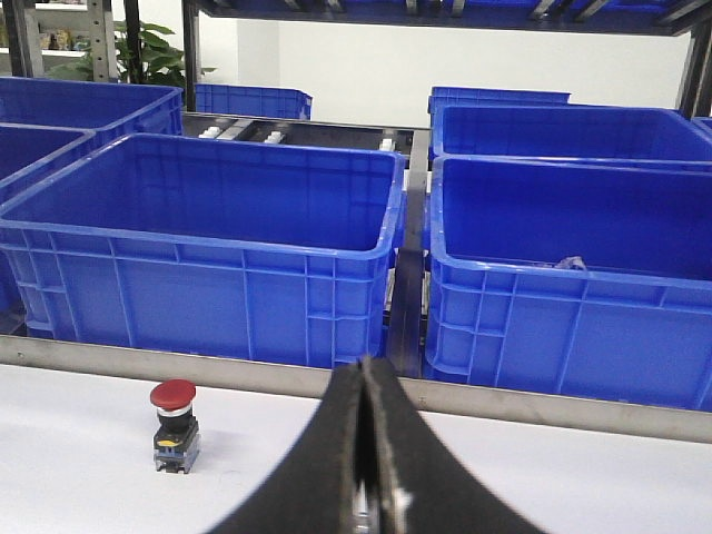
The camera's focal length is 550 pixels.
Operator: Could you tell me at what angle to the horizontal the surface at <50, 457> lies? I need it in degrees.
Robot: 0°
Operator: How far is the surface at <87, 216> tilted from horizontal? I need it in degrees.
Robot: 88°
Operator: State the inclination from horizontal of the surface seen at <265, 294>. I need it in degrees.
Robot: 80°
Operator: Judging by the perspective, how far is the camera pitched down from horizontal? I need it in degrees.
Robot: 22°
